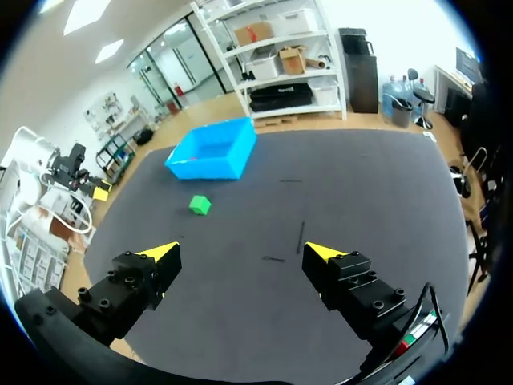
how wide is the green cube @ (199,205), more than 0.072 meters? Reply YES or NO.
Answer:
NO
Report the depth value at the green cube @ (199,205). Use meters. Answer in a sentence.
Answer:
From the viewpoint of this photo, the green cube @ (199,205) is 0.352 meters away.
